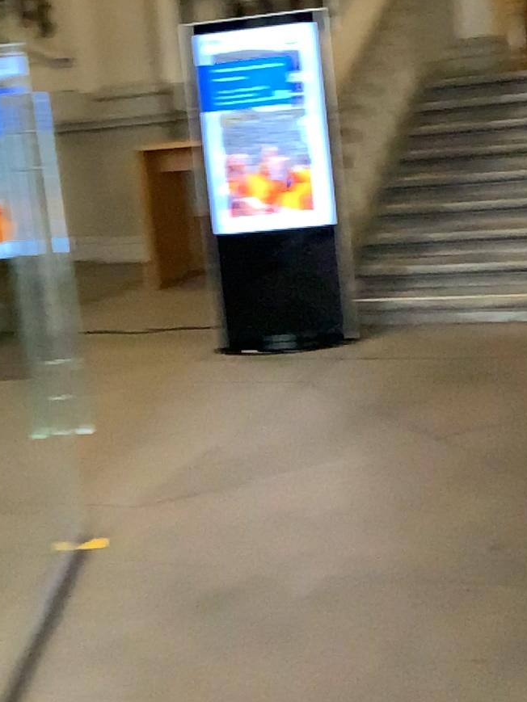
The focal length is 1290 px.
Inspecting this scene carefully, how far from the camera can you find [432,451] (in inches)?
194

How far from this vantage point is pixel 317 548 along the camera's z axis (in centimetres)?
412

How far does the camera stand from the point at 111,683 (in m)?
3.35

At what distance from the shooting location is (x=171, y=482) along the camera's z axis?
494 cm

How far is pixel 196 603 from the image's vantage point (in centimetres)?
379
